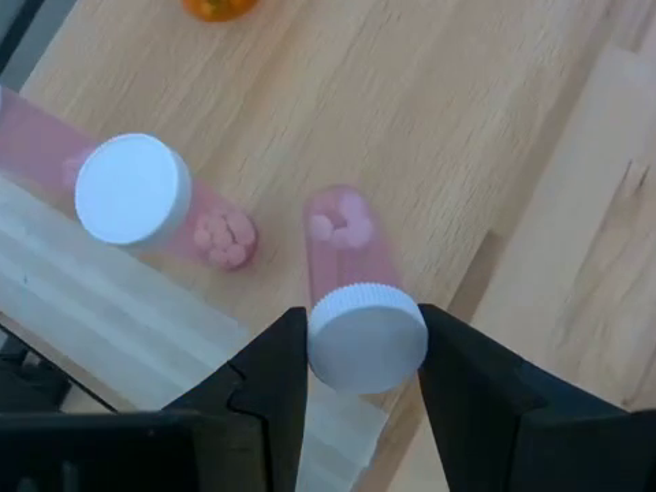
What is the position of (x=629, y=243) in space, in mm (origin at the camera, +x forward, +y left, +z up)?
(274, -185, 1)

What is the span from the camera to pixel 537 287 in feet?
0.914

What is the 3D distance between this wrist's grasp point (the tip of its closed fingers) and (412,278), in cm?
4.4

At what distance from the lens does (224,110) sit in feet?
0.556

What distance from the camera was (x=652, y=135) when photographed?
28.3 cm

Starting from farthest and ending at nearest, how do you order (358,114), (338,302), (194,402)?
(358,114)
(338,302)
(194,402)

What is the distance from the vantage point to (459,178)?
15.1 cm

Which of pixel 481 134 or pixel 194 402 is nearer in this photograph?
pixel 194 402

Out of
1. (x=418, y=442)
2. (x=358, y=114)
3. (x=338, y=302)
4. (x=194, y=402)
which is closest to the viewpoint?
(x=194, y=402)

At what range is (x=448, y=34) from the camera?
6.30 inches

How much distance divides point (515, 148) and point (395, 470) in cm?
21.3

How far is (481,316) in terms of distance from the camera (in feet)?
0.923

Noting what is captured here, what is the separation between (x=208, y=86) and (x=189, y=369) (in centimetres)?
10.7

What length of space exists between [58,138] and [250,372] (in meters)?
0.117

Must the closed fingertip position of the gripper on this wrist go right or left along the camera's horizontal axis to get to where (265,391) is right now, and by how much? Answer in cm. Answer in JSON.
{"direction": "left", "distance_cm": 1.7}

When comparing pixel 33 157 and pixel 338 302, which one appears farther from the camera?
pixel 33 157

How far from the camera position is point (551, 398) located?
0.205ft

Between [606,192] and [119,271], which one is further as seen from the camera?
[606,192]

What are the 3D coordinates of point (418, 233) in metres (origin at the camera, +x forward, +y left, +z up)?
(0.150, -0.031, 0.004)

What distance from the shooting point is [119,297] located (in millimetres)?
162

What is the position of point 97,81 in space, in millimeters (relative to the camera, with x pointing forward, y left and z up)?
(181, 96, 69)

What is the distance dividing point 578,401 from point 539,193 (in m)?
0.254

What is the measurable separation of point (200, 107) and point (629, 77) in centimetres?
28.0

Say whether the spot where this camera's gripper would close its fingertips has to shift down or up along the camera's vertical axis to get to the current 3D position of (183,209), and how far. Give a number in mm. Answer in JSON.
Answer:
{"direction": "up", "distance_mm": 28}

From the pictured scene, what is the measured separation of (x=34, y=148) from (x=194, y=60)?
0.071 m

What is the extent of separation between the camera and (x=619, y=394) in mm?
260

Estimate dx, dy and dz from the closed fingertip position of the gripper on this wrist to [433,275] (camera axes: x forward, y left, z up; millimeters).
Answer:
(37, -27, 10)
